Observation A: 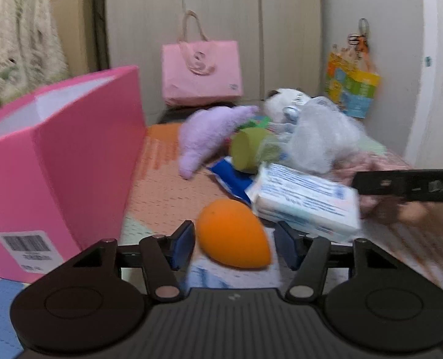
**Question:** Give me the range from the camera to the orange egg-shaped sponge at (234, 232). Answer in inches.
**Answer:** In camera coordinates, the orange egg-shaped sponge at (234, 232) has a depth of 4.9in.

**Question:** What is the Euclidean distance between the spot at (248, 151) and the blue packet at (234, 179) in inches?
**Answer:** A straight line from the spot at (248, 151) to the blue packet at (234, 179) would be 1.2in long.

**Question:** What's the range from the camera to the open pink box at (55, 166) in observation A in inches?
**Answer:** The range from the camera to the open pink box at (55, 166) in observation A is 3.4in.

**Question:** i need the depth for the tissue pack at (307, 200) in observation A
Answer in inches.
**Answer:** Measured from the camera, the tissue pack at (307, 200) in observation A is 5.9in away.

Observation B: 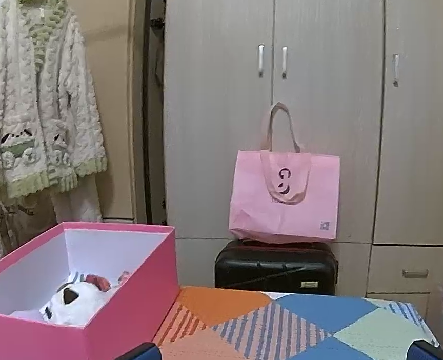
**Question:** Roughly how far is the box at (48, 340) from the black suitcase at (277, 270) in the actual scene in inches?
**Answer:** The box at (48, 340) and the black suitcase at (277, 270) sit about 31.7in from each other.

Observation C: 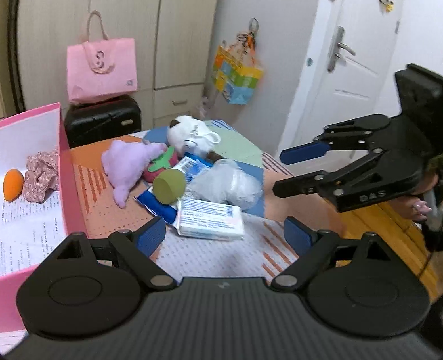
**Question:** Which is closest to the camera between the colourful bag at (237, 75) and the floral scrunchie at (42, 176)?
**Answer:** From the camera's viewpoint, the closer of the colourful bag at (237, 75) and the floral scrunchie at (42, 176) is the floral scrunchie.

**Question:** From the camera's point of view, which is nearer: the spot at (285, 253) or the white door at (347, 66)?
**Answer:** Measured from the camera, the closer of the spot at (285, 253) and the white door at (347, 66) is the spot at (285, 253).

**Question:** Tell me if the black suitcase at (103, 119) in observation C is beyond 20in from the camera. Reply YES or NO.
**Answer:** YES

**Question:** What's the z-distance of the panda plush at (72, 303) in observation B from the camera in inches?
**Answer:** The panda plush at (72, 303) in observation B appears at a camera distance of 15.0in.

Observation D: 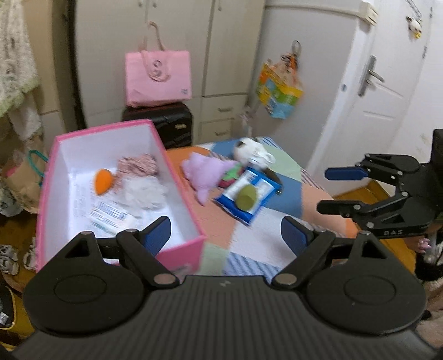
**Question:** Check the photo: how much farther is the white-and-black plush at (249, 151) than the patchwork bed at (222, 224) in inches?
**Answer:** Measured from the camera, the white-and-black plush at (249, 151) sits behind the patchwork bed at (222, 224) by 3.2in.

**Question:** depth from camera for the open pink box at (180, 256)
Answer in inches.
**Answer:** From the lens, the open pink box at (180, 256) is about 8.5in away.

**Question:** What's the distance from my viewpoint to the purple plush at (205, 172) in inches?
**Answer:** The distance from the camera to the purple plush at (205, 172) comes out to 15.5in.

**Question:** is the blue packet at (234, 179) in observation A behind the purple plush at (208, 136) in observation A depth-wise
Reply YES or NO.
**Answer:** NO

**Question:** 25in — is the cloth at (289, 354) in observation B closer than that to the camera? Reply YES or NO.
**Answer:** YES

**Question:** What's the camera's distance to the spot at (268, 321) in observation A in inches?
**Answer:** The spot at (268, 321) in observation A lies at roughly 1.9in from the camera.

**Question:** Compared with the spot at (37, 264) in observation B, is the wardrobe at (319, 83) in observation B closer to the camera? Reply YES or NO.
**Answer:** NO

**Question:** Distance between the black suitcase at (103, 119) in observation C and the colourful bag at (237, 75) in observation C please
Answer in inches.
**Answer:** Measured point to point, the black suitcase at (103, 119) in observation C and the colourful bag at (237, 75) in observation C are 23.2in apart.

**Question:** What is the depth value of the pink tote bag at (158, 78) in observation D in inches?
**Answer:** The distance between the lens and the pink tote bag at (158, 78) in observation D is 33.9in.

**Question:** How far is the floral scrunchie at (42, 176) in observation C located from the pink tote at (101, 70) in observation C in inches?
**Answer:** From the floral scrunchie at (42, 176) in observation C to the pink tote at (101, 70) in observation C it is 27.0in.

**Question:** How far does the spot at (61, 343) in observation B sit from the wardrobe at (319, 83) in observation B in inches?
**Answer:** The distance of the wardrobe at (319, 83) in observation B from the spot at (61, 343) in observation B is about 41.6in.

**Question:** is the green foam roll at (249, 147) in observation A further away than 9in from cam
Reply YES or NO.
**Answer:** NO

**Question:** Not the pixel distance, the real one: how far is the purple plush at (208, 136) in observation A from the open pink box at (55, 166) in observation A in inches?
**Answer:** A straight line from the purple plush at (208, 136) in observation A to the open pink box at (55, 166) in observation A would be 6.6in long.

